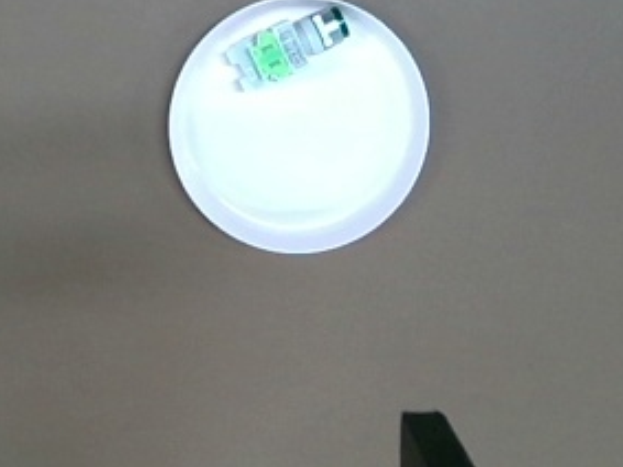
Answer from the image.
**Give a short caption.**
Small green-banded part on a white plate

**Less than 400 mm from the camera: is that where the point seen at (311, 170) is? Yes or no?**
no

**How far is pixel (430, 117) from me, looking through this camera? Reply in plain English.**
629 mm.

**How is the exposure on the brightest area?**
The middle of the plate is overexposed and looks washed out.

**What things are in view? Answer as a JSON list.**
["white round plate", "small clear and green component", "black gripper tip", "grey-brown surface"]

